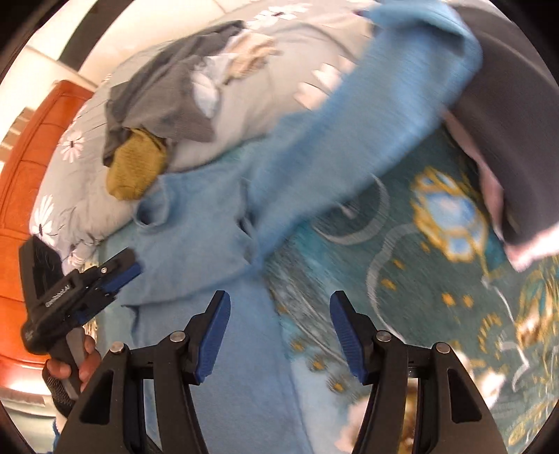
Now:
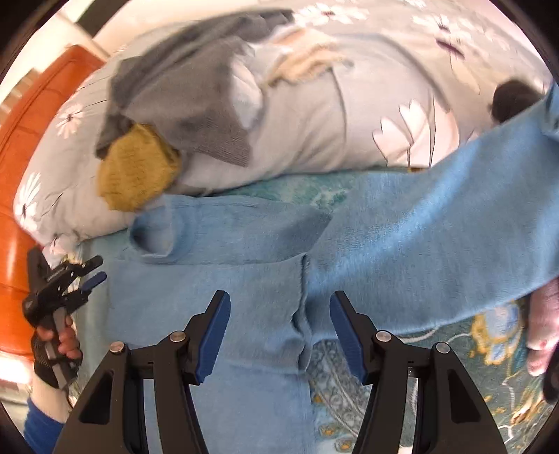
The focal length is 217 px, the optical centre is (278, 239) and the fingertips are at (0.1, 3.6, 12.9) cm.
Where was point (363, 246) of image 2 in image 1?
[286, 165]
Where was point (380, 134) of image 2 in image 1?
[301, 95]
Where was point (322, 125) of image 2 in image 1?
[260, 101]
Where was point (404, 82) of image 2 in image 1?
[319, 52]
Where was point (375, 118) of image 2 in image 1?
[294, 85]
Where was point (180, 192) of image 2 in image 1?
[170, 172]
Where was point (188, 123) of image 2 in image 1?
[167, 119]
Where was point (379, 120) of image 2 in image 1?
[296, 85]
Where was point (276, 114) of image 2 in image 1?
[229, 102]
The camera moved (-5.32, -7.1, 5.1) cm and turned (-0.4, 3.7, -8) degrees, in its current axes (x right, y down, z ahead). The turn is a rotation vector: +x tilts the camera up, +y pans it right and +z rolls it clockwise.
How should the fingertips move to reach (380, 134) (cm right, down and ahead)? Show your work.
In image 1: (301, 95)
Lens distortion: too large to triangulate
Depth ≈ 15.7 cm
Right of the camera ≈ 8.9 cm
Down from the camera ≈ -9.1 cm
Offset = (right, down, depth) − fingertips = (8.9, -9.1, 15.7) − (0.1, 3.6, 12.9) = (8.8, -12.7, 2.8) cm
Between the fingers? no
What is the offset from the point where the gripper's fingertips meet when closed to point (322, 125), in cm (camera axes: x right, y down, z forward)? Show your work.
In image 1: (260, 101)
Lens distortion: too large to triangulate
Depth ≈ 17.5 cm
Right of the camera ≈ 4.0 cm
Down from the camera ≈ -10.4 cm
Offset = (right, down, depth) − fingertips = (4.0, -10.4, 17.5) − (0.1, 3.6, 12.9) = (3.9, -14.0, 4.6) cm
Between the fingers? no
